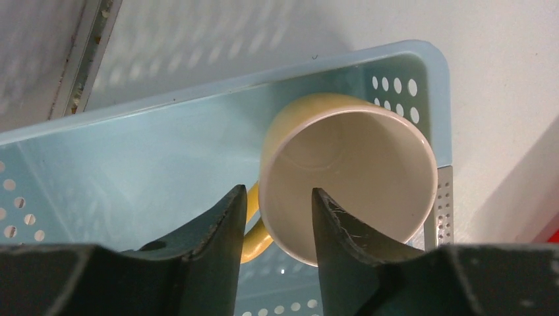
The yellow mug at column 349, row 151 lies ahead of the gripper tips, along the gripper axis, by 5.0 centimeters.
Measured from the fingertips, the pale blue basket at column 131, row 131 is 13.3 centimeters away.
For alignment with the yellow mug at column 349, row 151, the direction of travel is right.
